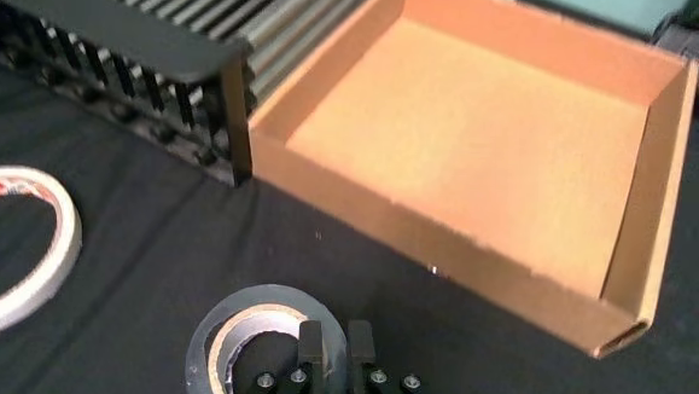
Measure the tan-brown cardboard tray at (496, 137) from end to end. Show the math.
Physical size: about 20.2 cm
Endpoints: (324, 43), (671, 224)
Size in the image = sqrt((671 - 324)^2 + (224 - 43)^2) = 391 px
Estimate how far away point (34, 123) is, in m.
0.295
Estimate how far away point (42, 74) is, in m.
0.308
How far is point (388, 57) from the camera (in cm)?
34.5
